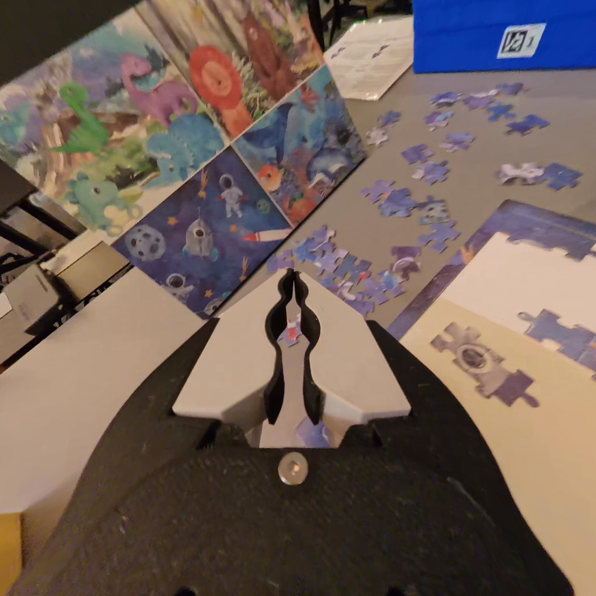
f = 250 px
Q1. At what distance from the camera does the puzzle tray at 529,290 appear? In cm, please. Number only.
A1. 20.5

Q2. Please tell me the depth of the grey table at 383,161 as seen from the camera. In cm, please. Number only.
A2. 32.9

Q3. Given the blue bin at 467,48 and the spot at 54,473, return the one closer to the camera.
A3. spot at 54,473

